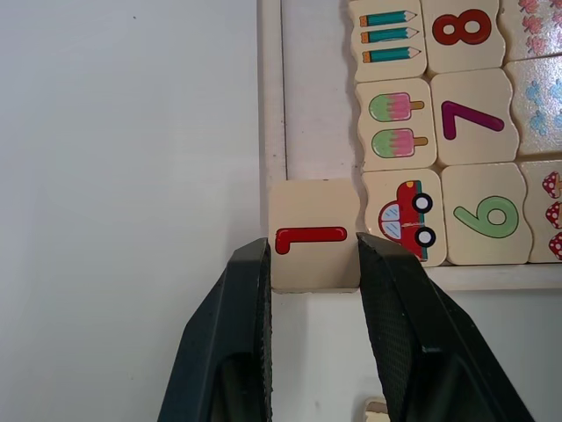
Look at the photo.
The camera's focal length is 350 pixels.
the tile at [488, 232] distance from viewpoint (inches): 4.9
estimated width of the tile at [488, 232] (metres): 0.027
